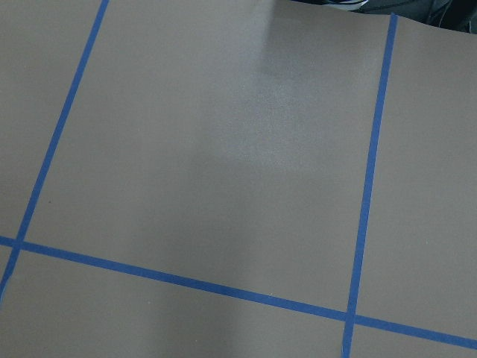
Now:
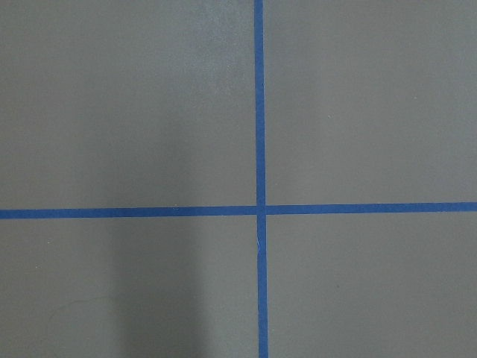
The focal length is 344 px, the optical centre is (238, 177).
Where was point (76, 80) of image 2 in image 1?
[207, 162]
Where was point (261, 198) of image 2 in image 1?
[352, 306]
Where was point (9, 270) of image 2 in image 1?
[108, 319]
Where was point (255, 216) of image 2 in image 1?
[343, 322]
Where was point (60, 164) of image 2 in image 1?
[177, 232]
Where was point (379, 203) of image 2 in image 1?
[464, 338]
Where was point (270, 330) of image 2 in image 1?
out of view
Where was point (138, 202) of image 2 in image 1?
[238, 283]
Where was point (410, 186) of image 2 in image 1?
out of view
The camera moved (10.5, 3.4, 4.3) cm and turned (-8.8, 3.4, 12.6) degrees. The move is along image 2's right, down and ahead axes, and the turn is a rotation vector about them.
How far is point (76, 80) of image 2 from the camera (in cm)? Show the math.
Match in image 1: (207, 162)
Lens distortion: small
With the camera's turn undone = (207, 162) rotated by (8.8, -3.4, -12.6) degrees = (177, 118)
Disparity in x = 177 - 76 = 101 px
Pixels from centre = 177 - 238 = -61 px
Depth = (focal length · move right - pixels from centre · move ahead) / disparity = (344 · 10.5 - (-61) · 4.3) / 101 = (3612 - (-262.3)) / 101 = 3874.3 / 101 = 38.4 cm
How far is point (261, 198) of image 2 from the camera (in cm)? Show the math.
Match in image 1: (352, 306)
Lens distortion: small
With the camera's turn undone = (352, 306) rotated by (8.8, -3.4, -12.6) degrees = (344, 223)
Disparity in x = 344 - 261 = 83 px
Pixels from centre = 344 - 238 = 106 px
Depth = (focal length · move right - pixels from centre · move ahead) / disparity = (344 · 10.5 - 106 · 4.3) / 83 = (3612 - 455.8) / 83 = 3156.2 / 83 = 38.0 cm
